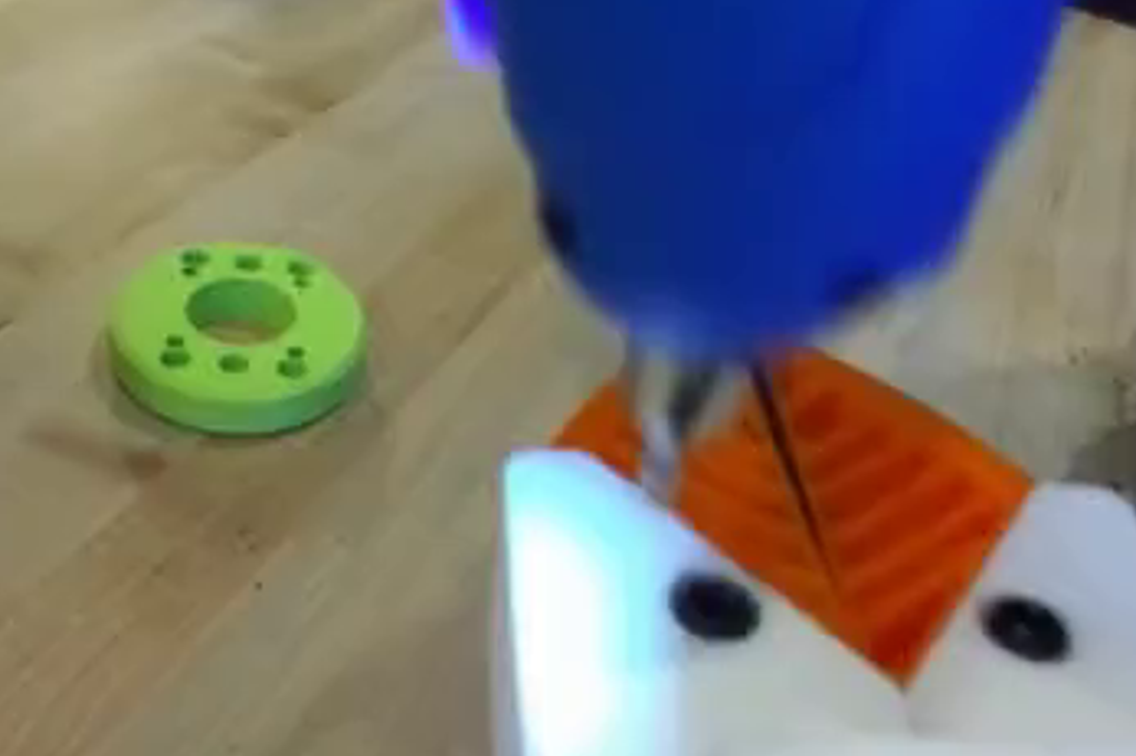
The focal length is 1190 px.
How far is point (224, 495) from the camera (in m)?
0.37
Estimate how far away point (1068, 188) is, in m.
0.63
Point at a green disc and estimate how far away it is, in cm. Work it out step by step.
Pixel: (237, 319)
Edges: (109, 338), (365, 338)
Apparent size = 365 − 109 = 256 px
True size ≈ 8.5 cm
Depth = focal length × true size ÷ apparent size = 1190 × 8.5 ÷ 256 = 39.5 cm
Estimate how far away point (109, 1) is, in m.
0.63
